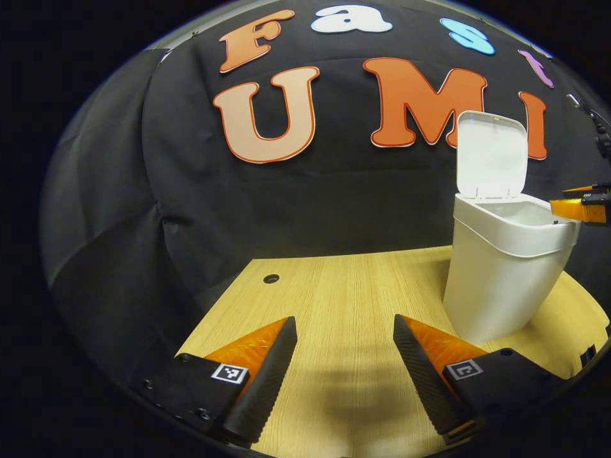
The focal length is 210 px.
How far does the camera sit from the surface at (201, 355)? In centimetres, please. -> 30.7 cm, roughly.
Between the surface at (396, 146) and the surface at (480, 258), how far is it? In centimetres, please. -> Close to 35.3 cm.
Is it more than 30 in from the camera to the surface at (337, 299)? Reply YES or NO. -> NO
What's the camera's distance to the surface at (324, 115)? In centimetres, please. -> I'd say 41.3 cm.
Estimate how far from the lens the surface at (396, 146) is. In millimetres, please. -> Close to 422 mm.
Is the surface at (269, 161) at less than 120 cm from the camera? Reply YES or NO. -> YES
